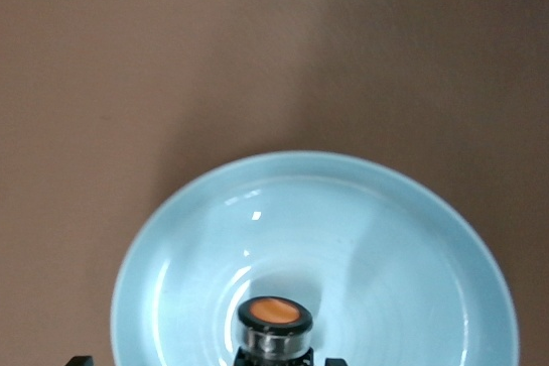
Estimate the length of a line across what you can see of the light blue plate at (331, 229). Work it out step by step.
Real size ≈ 18.2 cm
Edge pixels: (111, 346), (499, 269)
Apparent size = √((499 - 111)² + (346 - 269)²) = 396 px
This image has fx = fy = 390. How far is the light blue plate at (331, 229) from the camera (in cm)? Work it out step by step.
Depth = focal length · real size / apparent size = 390 · 18.2 / 396 = 17.9 cm
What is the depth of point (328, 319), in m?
0.19
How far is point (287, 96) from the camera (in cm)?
18.0
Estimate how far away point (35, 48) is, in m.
0.20
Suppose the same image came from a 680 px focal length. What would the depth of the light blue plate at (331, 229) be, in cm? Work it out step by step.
Depth = focal length · real size / apparent size = 680 · 18.2 / 396 = 31.3 cm
